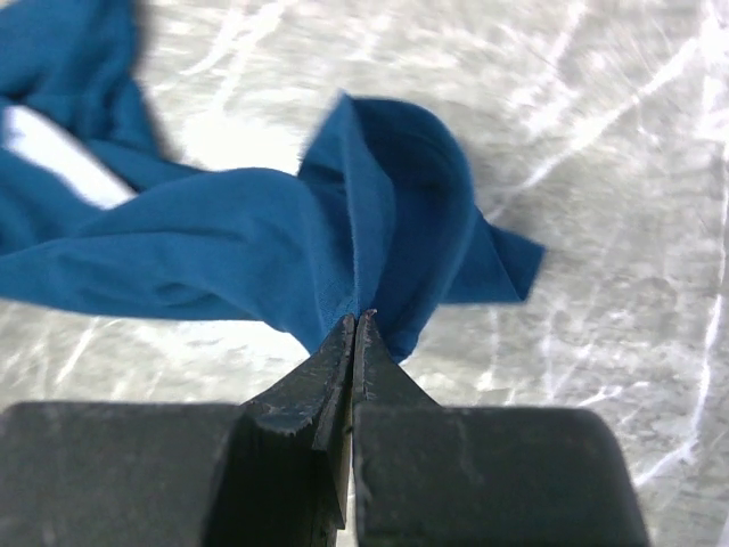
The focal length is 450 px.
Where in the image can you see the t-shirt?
(376, 218)

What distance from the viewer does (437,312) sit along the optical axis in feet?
0.988

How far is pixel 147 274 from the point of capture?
0.292 m

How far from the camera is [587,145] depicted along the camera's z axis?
0.901 ft

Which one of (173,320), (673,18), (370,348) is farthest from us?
(173,320)

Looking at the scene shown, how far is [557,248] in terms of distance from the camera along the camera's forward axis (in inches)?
11.09

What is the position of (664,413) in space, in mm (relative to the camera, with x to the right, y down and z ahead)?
(178, 87, 270)

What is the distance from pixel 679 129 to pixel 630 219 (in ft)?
0.192

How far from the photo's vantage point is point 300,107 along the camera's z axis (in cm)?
32.0

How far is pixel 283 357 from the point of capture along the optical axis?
1.088 ft

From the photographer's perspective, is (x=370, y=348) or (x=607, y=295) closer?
(x=370, y=348)

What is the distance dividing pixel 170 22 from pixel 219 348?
0.255 m

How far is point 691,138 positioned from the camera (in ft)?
0.855

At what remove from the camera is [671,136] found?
0.863 ft

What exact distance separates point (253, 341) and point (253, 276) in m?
0.093

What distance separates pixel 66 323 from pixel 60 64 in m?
0.209

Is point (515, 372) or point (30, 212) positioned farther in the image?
point (30, 212)

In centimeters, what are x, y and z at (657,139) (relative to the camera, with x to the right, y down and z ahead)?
(17.0, -7.9, 26.5)
